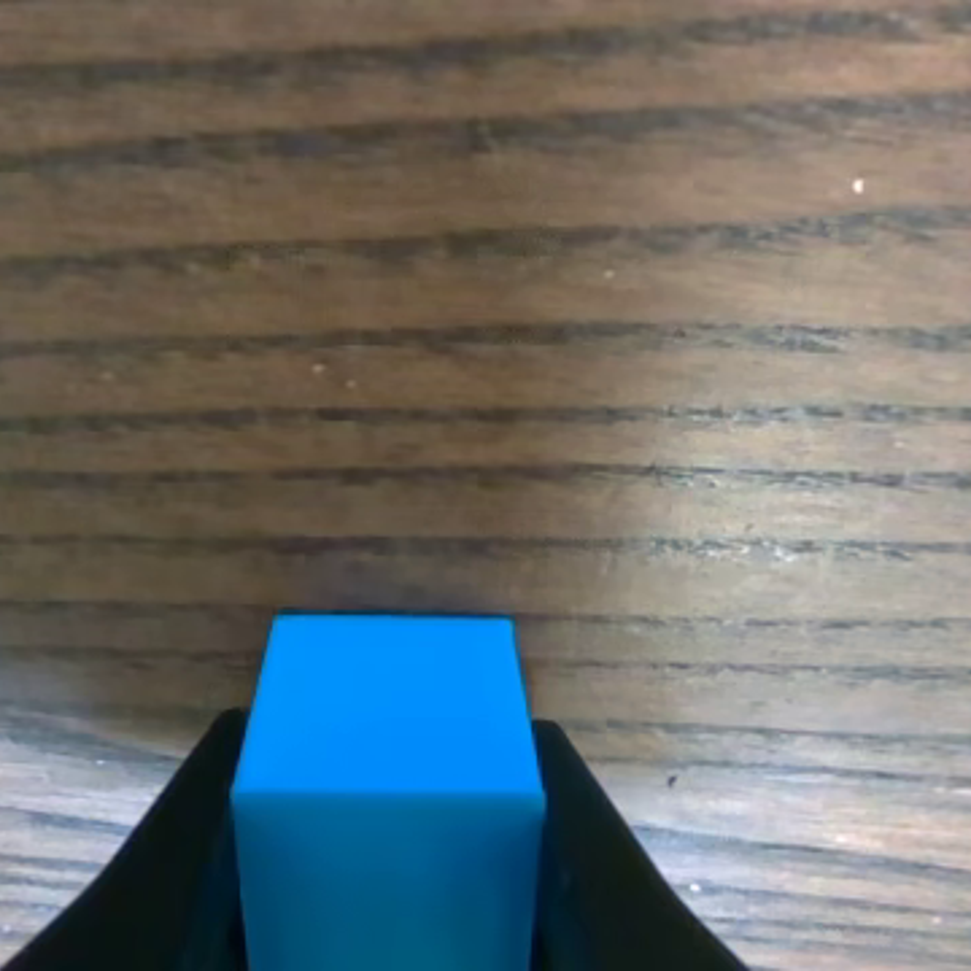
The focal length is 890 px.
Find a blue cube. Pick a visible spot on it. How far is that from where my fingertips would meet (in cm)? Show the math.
Where the fingertips would meet: pixel (389, 766), depth ≈ 9.9 cm
Blue cube: pixel (387, 799), depth ≈ 7.4 cm
Ahead = object depth - fingertip depth = 7.4 - 9.9 = -2.5 cm
Right of the fingertips ≈ 0.0 cm
Down from the fingertips ≈ -0.5 cm
Distance = √(ahead² + right² + down²) = √((-2.5)² + 0.0² + (-0.5)²) = 2.5 cm
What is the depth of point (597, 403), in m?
0.086
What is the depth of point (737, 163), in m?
0.077
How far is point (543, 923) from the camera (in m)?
0.074
